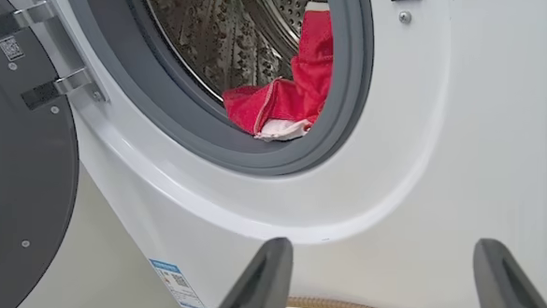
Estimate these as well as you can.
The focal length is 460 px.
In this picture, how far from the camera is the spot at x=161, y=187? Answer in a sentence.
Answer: Along the camera's viewing axis, the spot at x=161, y=187 is 596 mm out.
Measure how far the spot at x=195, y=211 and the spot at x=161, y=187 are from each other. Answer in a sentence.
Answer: The actual distance between the spot at x=195, y=211 and the spot at x=161, y=187 is close to 52 mm.
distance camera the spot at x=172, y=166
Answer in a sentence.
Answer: The spot at x=172, y=166 has a depth from the camera of 582 mm.
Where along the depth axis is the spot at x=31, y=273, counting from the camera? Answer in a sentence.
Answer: The z-distance from the camera to the spot at x=31, y=273 is 553 mm.
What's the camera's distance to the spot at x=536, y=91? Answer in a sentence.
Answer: Relative to the camera, the spot at x=536, y=91 sits at a depth of 268 mm.
